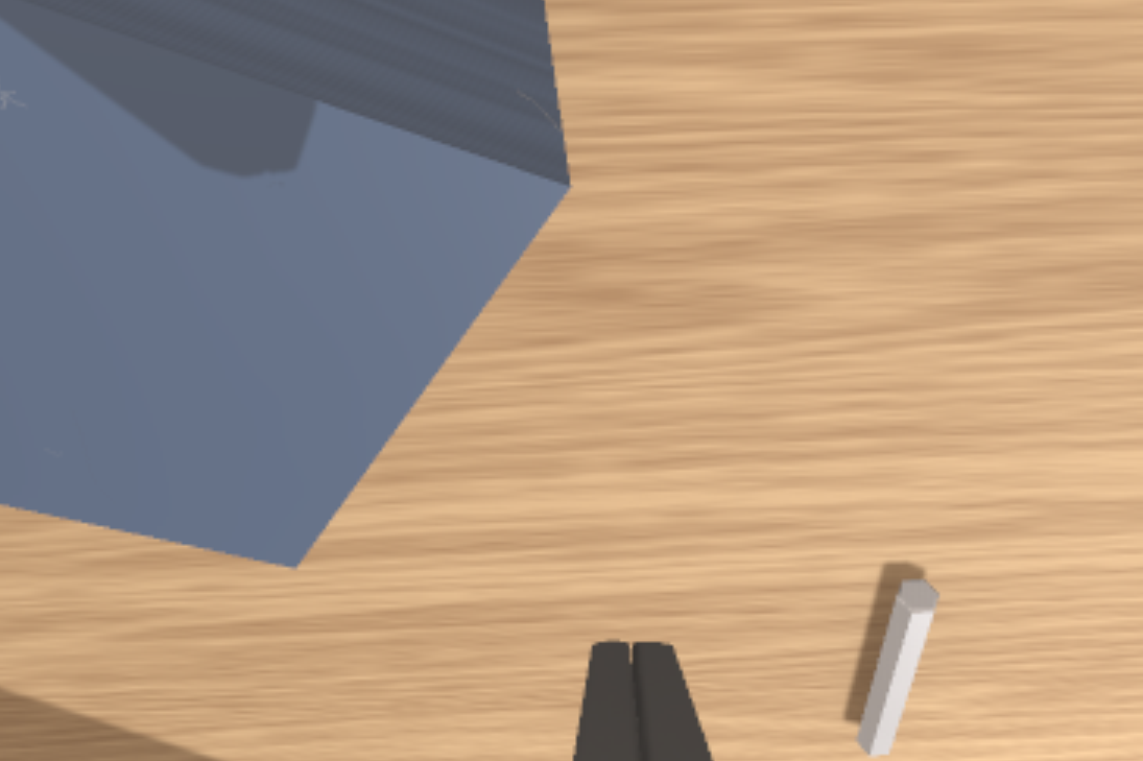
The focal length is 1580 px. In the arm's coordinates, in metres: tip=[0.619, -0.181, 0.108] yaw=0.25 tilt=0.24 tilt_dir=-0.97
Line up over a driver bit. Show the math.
Driver bit: pixel (897, 665)
Going straight down, the gripper lands at: (539, 38)
Error right in the image: about 0.067 m
Error up in the image: about -0.136 m
Image right, in the arm's axes = (cos(yaw), sin(yaw)) = (cos(0.25), sin(0.25)) = (0.969, 0.247)
Image up, in the arm's axes = (-sin(yaw), cos(yaw)) = (-0.247, 0.969)
Move = error right * image right + error up * image up = 0.067 * (0.969, 0.247) + (-0.136) * (-0.247, 0.969) = (0.099, -0.115) m
Target = tip + move = (0.619, -0.181) + (0.099, -0.115) = (0.718, -0.296) m
Length of the move = sqrt(0.099^2 + (-0.115)^2) = 0.152 m
Lined up before moving (within 0.02 m)? 0.152 >= 0.02, so no
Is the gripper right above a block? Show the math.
Block: pixel (136, 111)
Going straight down, the gripper lands at: (539, 38)
Error right in the image: about -0.034 m
Error up in the image: about 0.039 m (measured parallel to the ground, though from here the point appears below the landing spot)
Image right, in the arm's axes = (cos(yaw), sin(yaw)) = (cos(0.25), sin(0.25)) = (0.969, 0.247)
Image up, in the arm's axes = (-sin(yaw), cos(yaw)) = (-0.247, 0.969)
Move = error right * image right + error up * image up = -0.034 * (0.969, 0.247) + 0.039 * (-0.247, 0.969) = (-0.043, 0.029) m
Target = tip + move = (0.619, -0.181) + (-0.043, 0.029) = (0.576, -0.152) m
Length of the move = sqrt((-0.043)^2 + 0.029^2) = 0.052 m
Lined up (within 0.02 m)? 0.052 >= 0.02, so no
